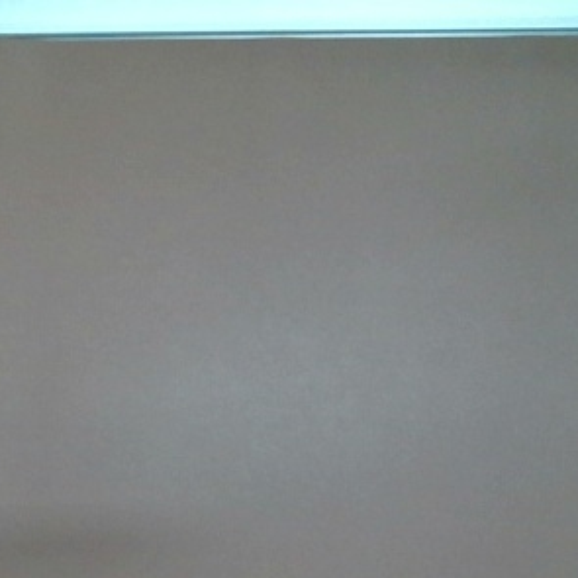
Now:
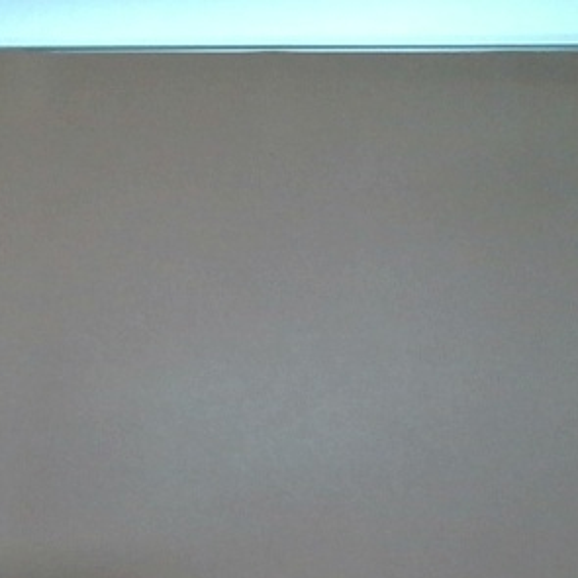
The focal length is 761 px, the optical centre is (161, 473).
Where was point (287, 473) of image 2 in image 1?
[292, 480]
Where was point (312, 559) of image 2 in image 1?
[318, 568]
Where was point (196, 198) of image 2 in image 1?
[199, 194]
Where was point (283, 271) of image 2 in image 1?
[289, 270]
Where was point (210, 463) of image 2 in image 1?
[213, 470]
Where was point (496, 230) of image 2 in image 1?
[512, 226]
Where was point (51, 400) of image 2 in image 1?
[50, 406]
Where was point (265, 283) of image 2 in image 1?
[270, 283]
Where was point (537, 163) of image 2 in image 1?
[556, 155]
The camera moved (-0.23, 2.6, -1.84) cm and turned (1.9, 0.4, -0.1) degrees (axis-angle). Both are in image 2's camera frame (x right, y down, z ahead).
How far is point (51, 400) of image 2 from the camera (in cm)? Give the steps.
In image 1: (50, 406)
Lens distortion: small
Corrected for the turn = (50, 406) rotated by (-1.9, -0.4, 0.1) degrees = (45, 431)
Parallax in y = 431 - 400 = 31 px
Pixels from centre = 431 - 473 = -42 px
Depth = (focal length · move down - pixels from centre · move ahead) / parallax = (761 · 2.6 - (-42) · (-1.84)) / 31 = (1978.6 - 77.28) / 31 = 1901.32 / 31 = 61.3 cm
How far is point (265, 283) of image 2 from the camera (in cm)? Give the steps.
In image 1: (270, 283)
Lens distortion: small
Corrected for the turn = (270, 283) rotated by (-1.9, -0.4, 0.1) degrees = (264, 310)
Parallax in y = 310 - 283 = 27 px
Pixels from centre = 310 - 473 = -163 px
Depth = (focal length · move down - pixels from centre · move ahead) / parallax = (761 · 2.6 - (-163) · (-1.84)) / 27 = (1978.6 - 299.92) / 27 = 1678.68 / 27 = 62.2 cm
